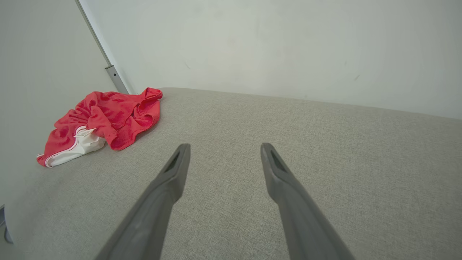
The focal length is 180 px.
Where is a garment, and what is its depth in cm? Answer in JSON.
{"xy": [104, 119], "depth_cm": 34.2}
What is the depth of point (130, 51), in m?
0.810
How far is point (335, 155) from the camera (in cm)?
22.8
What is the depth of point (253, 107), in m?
0.366
